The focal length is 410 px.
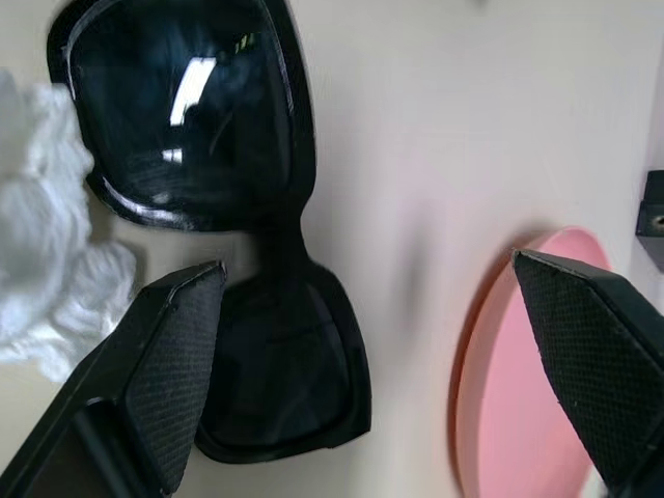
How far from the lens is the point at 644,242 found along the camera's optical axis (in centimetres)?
46.0

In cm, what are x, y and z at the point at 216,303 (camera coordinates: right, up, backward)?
(-2.5, -1.3, -9.5)

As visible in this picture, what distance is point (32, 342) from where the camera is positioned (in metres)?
0.085

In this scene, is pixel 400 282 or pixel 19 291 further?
pixel 400 282

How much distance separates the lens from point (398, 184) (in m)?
0.172

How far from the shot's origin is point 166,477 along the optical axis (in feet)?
0.215

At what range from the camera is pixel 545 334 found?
0.088m

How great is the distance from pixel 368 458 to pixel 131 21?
172 mm

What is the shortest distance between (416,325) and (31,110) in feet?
0.523

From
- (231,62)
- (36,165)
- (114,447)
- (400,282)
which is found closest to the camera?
(114,447)

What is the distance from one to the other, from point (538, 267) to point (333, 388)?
0.279 ft

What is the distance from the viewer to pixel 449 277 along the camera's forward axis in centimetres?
20.2

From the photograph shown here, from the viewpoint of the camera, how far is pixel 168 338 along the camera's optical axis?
0.223 ft

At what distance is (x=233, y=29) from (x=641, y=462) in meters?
0.123

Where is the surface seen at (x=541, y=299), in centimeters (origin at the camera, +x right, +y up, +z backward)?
(4.8, -1.2, -9.0)

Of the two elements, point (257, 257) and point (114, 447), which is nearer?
point (114, 447)

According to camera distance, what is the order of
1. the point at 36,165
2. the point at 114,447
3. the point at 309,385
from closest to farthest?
1. the point at 114,447
2. the point at 36,165
3. the point at 309,385

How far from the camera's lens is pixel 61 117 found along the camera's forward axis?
81 mm

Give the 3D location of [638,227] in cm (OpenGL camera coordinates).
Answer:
(34.4, 2.2, -44.0)

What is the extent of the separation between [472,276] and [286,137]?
140 millimetres

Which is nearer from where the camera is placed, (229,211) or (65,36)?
(65,36)

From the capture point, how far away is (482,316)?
205 millimetres

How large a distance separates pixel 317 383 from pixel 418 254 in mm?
76
